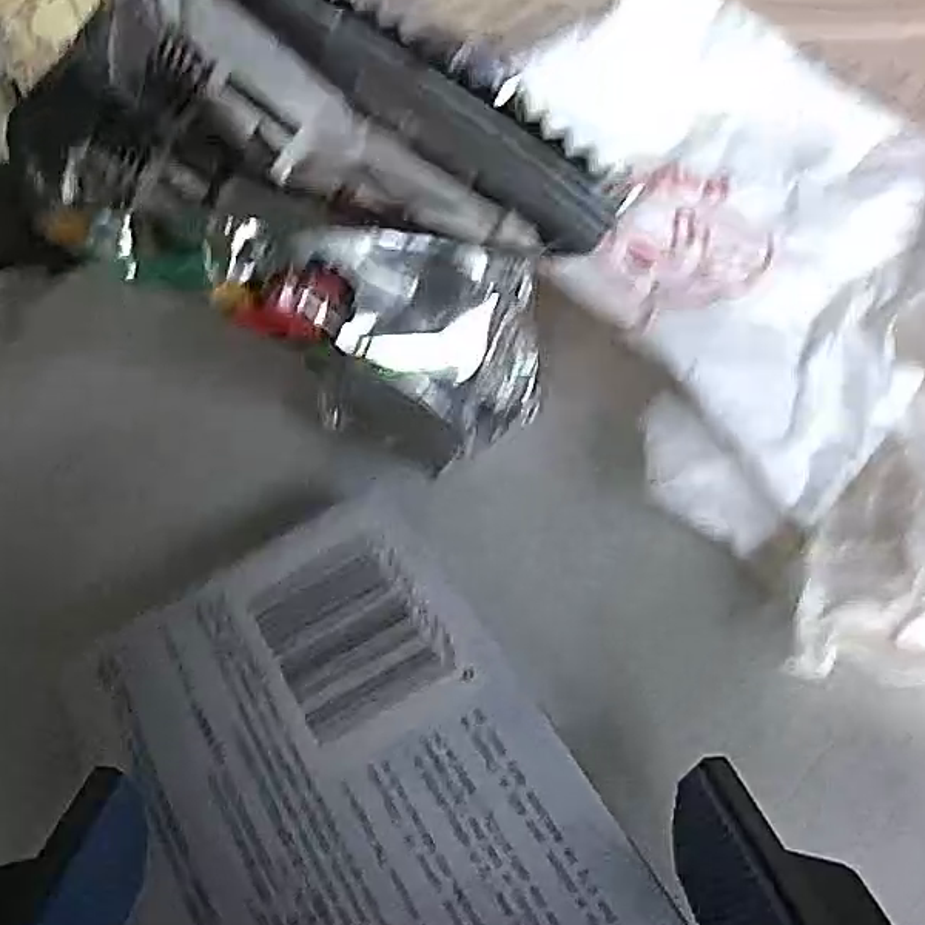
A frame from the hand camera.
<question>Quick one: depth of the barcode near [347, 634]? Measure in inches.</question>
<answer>6.4 in</answer>
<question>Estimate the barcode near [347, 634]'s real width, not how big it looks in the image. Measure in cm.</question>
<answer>2.6 cm</answer>
